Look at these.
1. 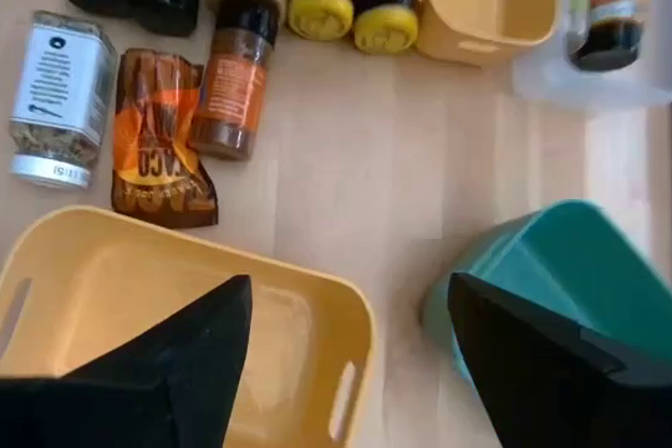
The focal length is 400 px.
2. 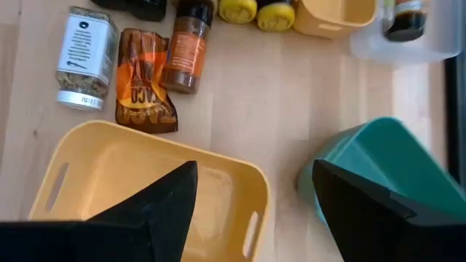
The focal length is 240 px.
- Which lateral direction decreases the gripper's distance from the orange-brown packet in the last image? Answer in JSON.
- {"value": "left"}
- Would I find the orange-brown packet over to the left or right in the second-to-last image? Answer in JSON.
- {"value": "left"}
